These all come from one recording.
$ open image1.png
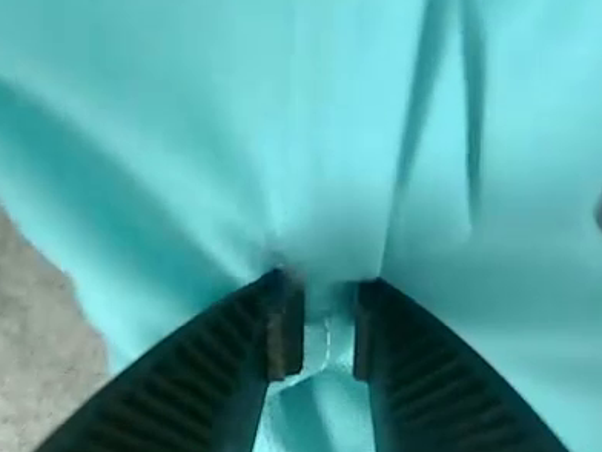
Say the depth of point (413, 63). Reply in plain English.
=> Somewhere near 95 mm.
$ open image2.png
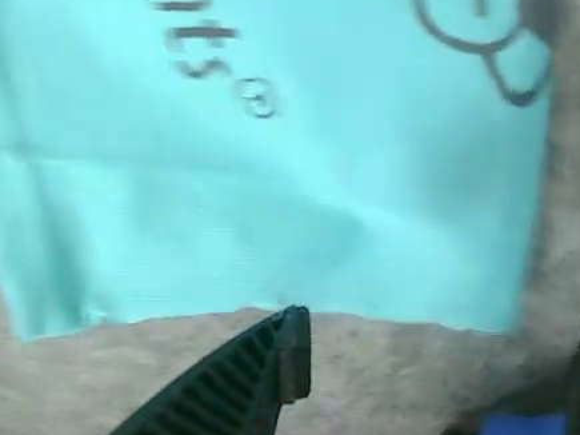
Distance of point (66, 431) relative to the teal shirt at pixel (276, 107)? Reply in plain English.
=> About 161 mm apart.
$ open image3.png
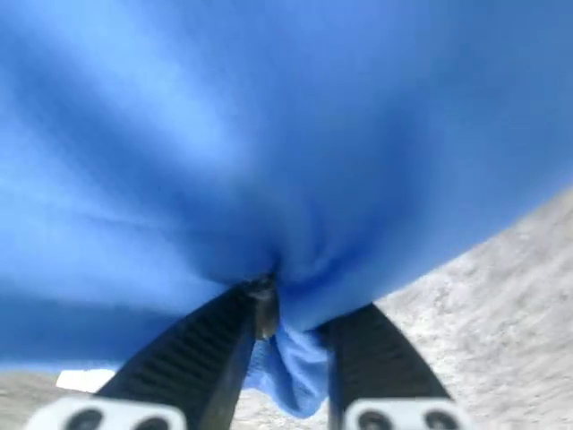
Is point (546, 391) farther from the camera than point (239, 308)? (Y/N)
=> Y
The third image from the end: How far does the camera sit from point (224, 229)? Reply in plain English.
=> Roughly 121 mm from the viewpoint.
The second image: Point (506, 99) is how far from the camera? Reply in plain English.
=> It's about 173 mm away.
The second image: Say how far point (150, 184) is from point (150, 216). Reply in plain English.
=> About 12 mm.
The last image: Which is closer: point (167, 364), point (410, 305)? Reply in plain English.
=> Point (167, 364) is nearer.
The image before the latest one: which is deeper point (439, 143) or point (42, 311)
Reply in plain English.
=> My answer is point (42, 311).
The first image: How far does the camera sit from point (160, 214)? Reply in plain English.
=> Around 121 mm.
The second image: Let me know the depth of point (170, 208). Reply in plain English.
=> It's about 202 mm away.
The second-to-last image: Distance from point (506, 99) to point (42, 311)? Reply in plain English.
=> About 175 mm apart.
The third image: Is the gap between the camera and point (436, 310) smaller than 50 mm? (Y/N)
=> N
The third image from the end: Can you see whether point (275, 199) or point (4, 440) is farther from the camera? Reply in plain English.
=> Point (4, 440) lies farther out.
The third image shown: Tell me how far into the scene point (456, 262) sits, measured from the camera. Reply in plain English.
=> Maybe 108 mm.
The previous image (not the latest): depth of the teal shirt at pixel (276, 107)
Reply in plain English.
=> 182 mm or so.
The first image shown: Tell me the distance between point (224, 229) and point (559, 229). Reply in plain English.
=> Looks like 56 mm.
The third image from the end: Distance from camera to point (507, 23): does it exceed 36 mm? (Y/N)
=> Y
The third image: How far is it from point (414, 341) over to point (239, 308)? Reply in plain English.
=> ~67 mm
